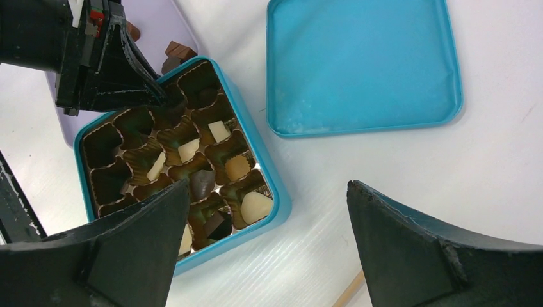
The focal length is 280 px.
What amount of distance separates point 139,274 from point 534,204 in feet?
0.969

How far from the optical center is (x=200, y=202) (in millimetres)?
264

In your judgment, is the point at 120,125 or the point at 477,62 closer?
the point at 477,62

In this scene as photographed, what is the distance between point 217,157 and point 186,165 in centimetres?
3.2

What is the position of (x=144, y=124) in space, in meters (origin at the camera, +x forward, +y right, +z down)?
(0.309, -0.141, -0.034)

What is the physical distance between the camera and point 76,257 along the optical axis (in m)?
0.063

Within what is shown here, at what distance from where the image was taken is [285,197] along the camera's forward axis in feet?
0.828

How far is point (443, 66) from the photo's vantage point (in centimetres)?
26.7

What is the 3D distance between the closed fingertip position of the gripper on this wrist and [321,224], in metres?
0.139

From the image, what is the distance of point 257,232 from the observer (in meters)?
0.244

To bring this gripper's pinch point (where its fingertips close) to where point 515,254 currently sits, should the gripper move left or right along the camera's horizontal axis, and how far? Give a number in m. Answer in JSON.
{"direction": "right", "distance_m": 0.044}

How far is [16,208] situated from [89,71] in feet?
0.960

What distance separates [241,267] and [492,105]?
28.4 centimetres

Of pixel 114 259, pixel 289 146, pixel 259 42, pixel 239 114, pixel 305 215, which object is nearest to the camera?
pixel 114 259

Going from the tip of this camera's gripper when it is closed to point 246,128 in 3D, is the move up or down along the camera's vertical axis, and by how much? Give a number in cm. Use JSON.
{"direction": "up", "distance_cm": 4.0}

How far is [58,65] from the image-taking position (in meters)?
0.211

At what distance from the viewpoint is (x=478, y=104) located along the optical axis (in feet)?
0.837

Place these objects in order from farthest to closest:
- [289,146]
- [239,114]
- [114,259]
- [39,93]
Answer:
1. [39,93]
2. [289,146]
3. [239,114]
4. [114,259]

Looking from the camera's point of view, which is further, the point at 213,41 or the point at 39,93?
the point at 39,93

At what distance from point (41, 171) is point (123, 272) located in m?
0.404

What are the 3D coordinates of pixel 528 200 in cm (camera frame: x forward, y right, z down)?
(22.9, 21.6, 3.8)

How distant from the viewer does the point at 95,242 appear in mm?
70

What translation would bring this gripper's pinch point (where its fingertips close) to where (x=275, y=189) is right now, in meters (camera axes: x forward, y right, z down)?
(0.080, 0.006, 0.012)

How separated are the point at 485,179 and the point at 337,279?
0.517ft

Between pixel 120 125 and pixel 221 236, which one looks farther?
pixel 120 125

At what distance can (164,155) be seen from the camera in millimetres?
297

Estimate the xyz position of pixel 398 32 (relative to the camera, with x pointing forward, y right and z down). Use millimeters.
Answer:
(288, 135, -128)
